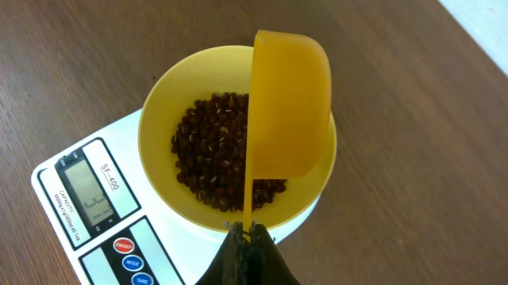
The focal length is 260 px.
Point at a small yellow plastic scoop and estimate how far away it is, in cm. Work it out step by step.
Pixel: (290, 98)
Opposite edges: (248, 130), (326, 136)
Apparent span = √((326 - 248)² + (136 - 130)²) = 78 px
Actual span ≈ 3.2 cm
Distance = focal length · actual span / apparent span = 260 · 3.2 / 78 = 10.7 cm
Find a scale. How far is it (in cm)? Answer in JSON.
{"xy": [132, 245], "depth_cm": 18.9}
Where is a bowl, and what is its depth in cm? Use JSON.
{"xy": [212, 71], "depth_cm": 18.2}
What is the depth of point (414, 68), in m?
0.298
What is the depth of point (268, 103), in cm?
9.9
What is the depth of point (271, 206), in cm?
17.7
